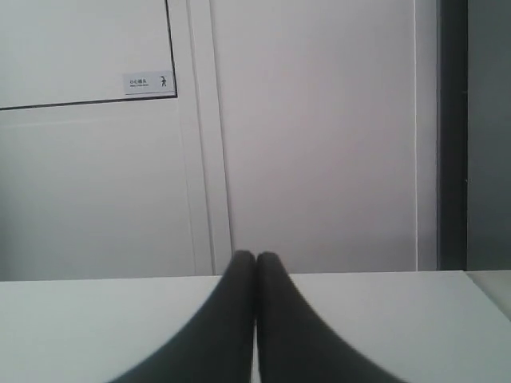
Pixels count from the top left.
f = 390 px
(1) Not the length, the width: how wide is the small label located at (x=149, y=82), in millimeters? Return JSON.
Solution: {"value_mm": 57}
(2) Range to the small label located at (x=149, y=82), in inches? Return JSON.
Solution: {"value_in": 36.8}
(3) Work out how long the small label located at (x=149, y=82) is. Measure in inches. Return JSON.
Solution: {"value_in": 4.9}
